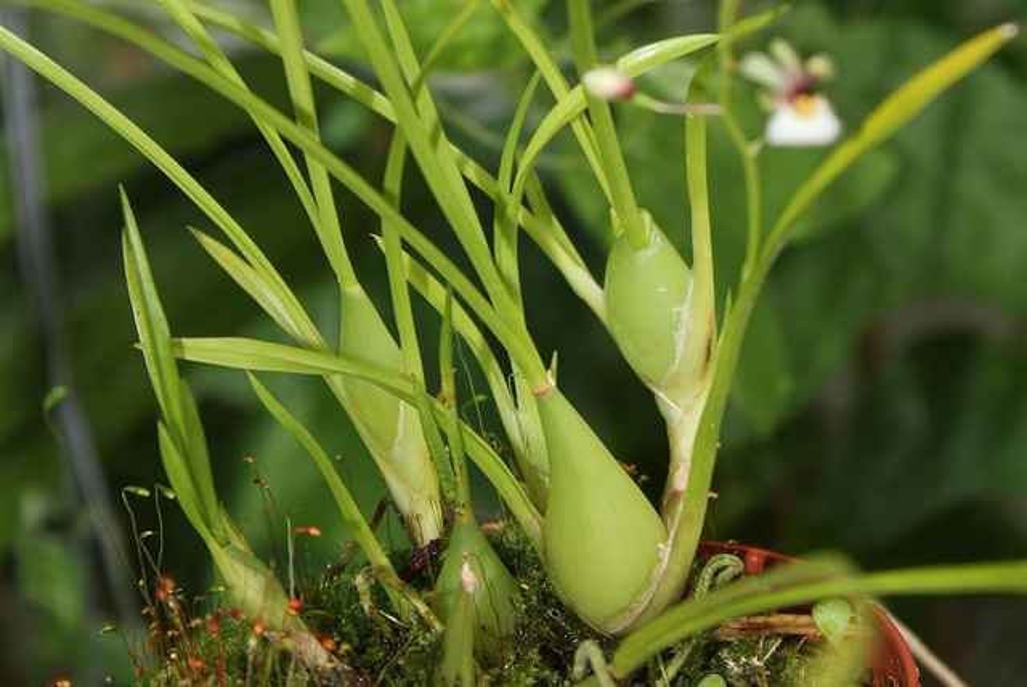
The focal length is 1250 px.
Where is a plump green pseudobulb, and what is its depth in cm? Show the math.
Location: (596, 519)
Endpoints: (554, 387), (615, 625)
Size in the image = sqrt((615 - 554)^2 + (625 - 387)^2) = 246 px
Real size ≈ 2.8 cm
Distance from the camera = focal length * real size / size in the image = 1250 * 2.8 / 246 = 14.2 cm
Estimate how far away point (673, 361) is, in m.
0.148
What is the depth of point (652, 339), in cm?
14.7
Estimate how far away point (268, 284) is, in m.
0.160
